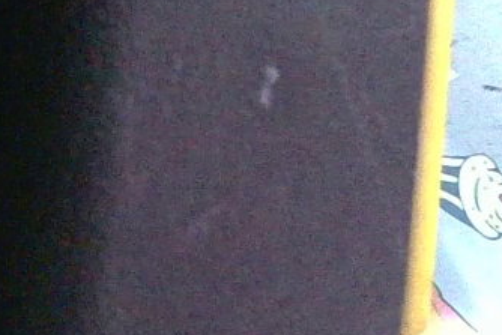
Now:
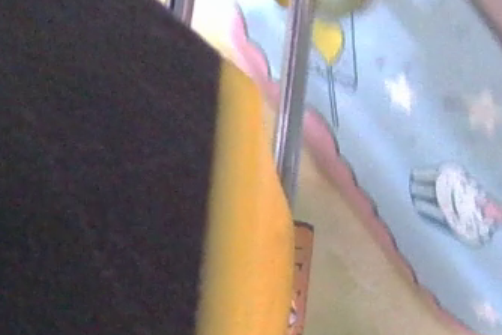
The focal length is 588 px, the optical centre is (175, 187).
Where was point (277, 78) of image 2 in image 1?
hidden
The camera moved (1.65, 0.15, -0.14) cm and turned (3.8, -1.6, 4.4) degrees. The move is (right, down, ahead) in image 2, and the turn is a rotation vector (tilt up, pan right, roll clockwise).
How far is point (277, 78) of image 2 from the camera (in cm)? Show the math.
Match in image 1: hidden, so can't triangulate
Estimated depth ≈ 13.7 cm
